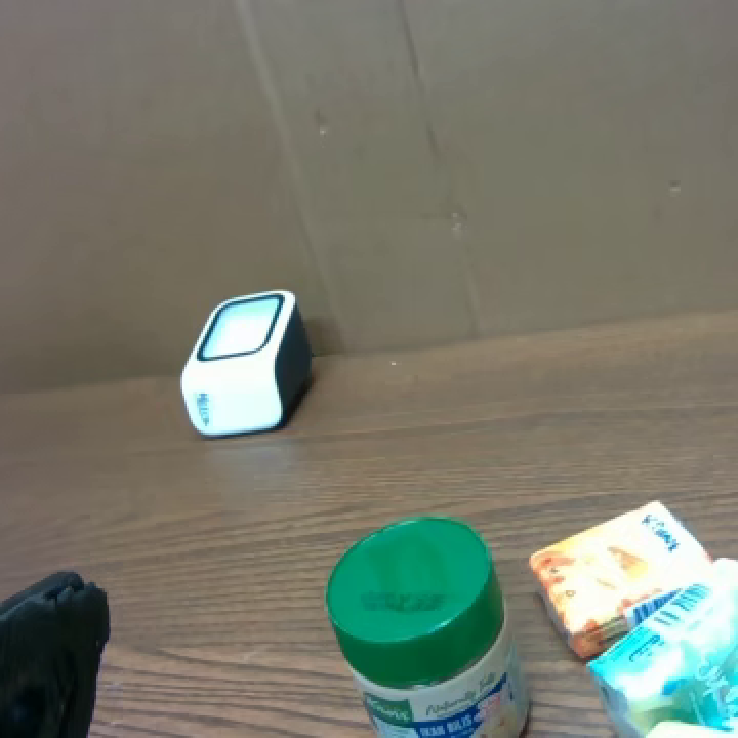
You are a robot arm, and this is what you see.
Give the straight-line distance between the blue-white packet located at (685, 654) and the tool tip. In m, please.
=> around 0.179 m
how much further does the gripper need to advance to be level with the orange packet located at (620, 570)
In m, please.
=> around 0.168 m
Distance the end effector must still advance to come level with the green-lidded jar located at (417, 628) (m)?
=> around 0.099 m
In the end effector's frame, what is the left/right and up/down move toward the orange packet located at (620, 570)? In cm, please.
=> 8.0 cm to the right, 14.2 cm down
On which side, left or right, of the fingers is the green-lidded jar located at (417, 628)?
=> left
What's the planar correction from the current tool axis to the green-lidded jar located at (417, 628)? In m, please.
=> 0.010 m to the left, 0.107 m down
